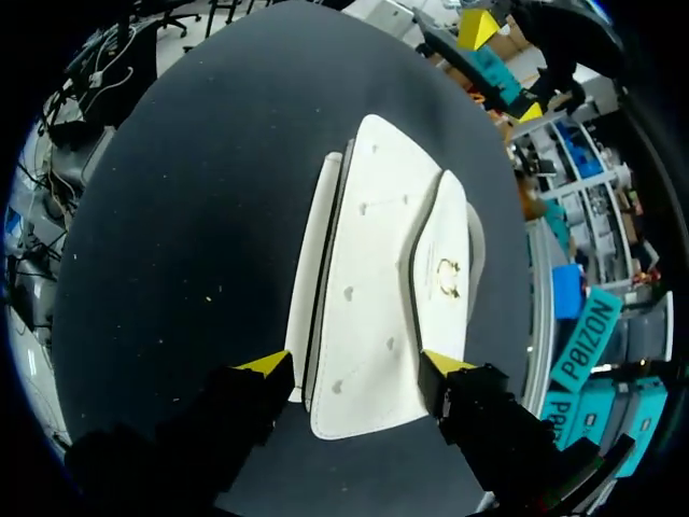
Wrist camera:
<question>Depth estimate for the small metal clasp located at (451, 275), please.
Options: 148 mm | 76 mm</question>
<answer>148 mm</answer>
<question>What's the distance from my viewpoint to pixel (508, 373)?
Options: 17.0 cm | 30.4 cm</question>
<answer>30.4 cm</answer>
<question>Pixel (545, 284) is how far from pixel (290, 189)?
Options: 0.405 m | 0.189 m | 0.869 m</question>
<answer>0.869 m</answer>
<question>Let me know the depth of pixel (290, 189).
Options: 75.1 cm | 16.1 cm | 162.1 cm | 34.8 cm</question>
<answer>16.1 cm</answer>
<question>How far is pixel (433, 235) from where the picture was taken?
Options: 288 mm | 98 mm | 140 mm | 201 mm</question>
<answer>140 mm</answer>
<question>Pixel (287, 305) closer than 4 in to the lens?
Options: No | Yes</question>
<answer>No</answer>
